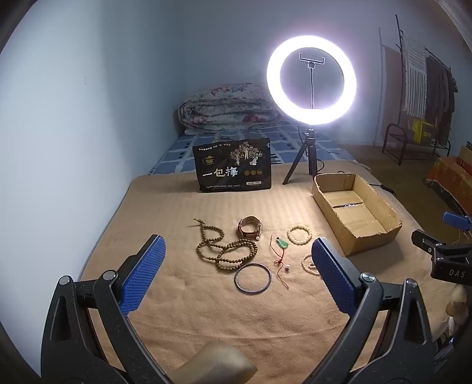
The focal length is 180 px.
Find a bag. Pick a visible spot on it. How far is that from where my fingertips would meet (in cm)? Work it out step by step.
Where the fingertips would meet: pixel (236, 233), depth: about 13.1 cm
Bag: pixel (225, 165), depth: about 56.9 cm
Forward = object depth - fingertip depth = 56.9 - 13.1 = 43.8 cm
Right of the fingertips: about -3.5 cm
Down from the fingertips: about -9.9 cm
Distance = sqrt(forward^2 + right^2 + down^2) = sqrt(43.8^2 + (-3.5)^2 + (-9.9)^2) = 45.0 cm
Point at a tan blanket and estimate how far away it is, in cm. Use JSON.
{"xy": [192, 304], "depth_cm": 27.8}
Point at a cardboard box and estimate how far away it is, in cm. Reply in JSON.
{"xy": [362, 221], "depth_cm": 40.0}
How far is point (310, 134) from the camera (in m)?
0.501
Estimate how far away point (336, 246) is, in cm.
35.8
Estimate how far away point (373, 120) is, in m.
1.654
